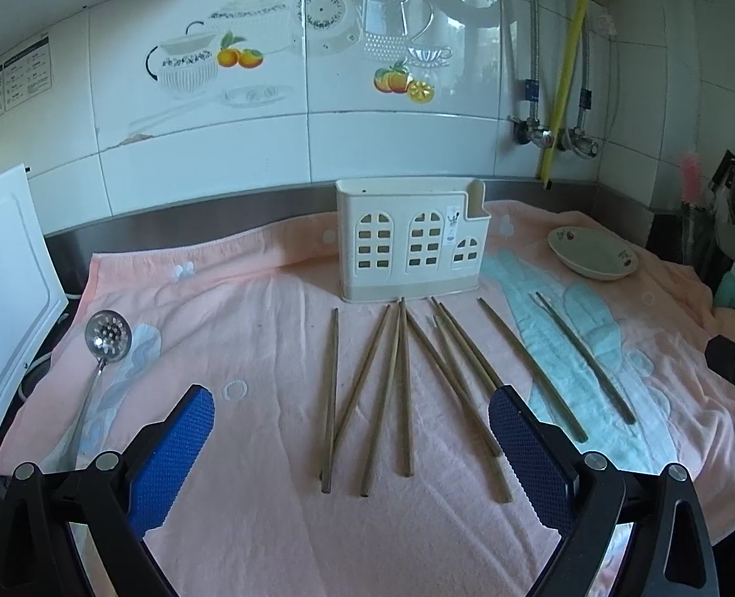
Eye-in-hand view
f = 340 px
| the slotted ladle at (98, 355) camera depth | 0.308 m. |
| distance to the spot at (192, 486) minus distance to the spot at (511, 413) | 0.117 m. |
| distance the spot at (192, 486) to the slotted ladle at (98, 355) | 0.220 m. |
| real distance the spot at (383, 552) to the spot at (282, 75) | 0.541 m. |
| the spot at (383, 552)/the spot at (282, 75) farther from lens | The spot at (282, 75). |
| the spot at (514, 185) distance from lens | 0.563 m. |
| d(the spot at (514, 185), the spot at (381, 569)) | 0.606 m. |
